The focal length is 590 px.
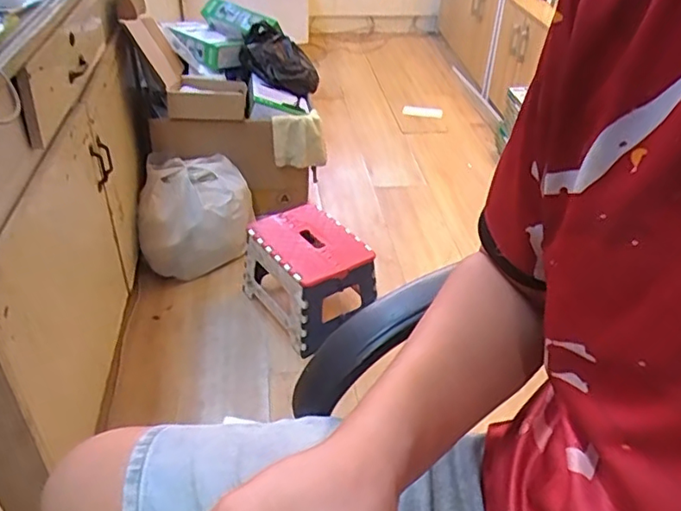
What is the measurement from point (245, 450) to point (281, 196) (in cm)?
135.6

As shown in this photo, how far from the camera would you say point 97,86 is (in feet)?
4.157

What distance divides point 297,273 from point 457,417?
0.931 meters

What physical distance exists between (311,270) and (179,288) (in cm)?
44.0

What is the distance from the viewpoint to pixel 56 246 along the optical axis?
1006 millimetres

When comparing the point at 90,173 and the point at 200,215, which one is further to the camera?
the point at 200,215

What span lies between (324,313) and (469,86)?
1.676 metres

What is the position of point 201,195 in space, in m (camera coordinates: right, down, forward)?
(-0.359, -0.155, 1.523)

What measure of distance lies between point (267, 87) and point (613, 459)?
1559 millimetres

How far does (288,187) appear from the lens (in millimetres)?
1775

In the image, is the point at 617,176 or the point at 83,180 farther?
the point at 83,180

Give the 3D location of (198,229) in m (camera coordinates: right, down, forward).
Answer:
(-0.357, -0.066, 1.479)

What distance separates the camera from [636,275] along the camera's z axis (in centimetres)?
26.7

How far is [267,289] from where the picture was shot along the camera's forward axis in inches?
61.75

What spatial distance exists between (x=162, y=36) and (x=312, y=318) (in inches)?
43.32

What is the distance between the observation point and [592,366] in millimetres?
300

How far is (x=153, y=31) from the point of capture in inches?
69.35

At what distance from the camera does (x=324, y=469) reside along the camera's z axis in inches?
10.89

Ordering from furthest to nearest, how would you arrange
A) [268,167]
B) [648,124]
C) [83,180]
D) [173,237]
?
[268,167] > [173,237] > [83,180] > [648,124]

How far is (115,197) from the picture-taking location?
136.4 cm

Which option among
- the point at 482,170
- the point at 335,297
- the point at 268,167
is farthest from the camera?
the point at 482,170

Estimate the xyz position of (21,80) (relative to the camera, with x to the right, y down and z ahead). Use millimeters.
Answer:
(-484, -265, 894)
